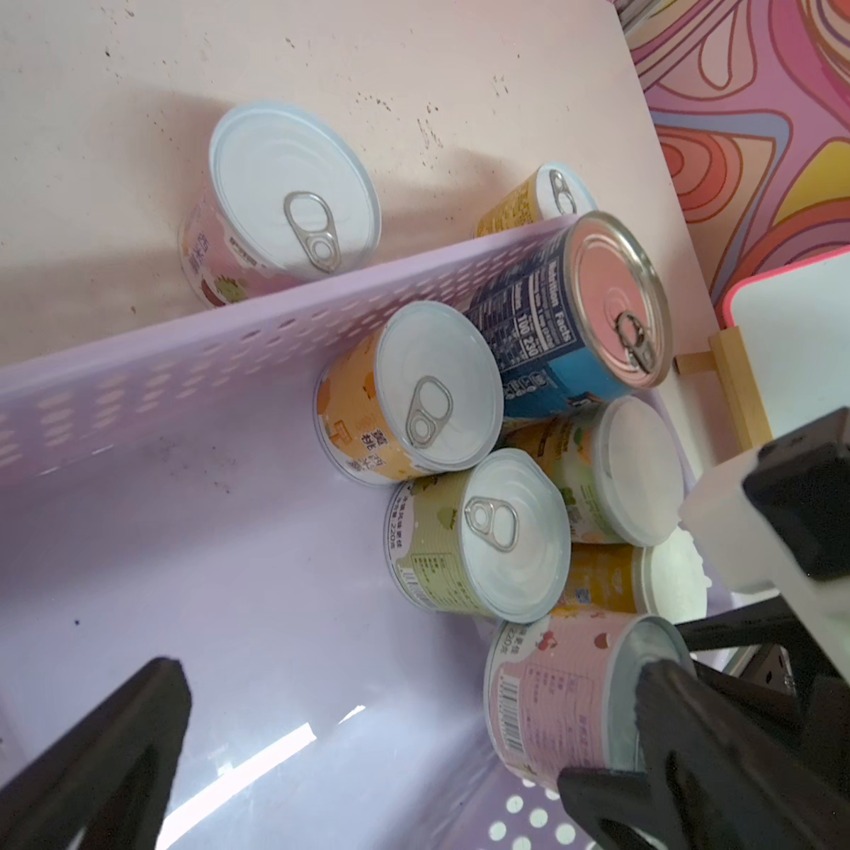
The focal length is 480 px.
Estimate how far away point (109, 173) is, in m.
0.213
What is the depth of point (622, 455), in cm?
24.6
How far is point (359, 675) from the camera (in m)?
0.229
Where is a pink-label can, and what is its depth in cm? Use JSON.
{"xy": [566, 665], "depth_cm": 20.1}
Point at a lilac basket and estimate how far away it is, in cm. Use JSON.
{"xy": [74, 515], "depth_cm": 17.8}
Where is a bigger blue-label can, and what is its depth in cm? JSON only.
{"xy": [580, 343], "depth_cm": 20.8}
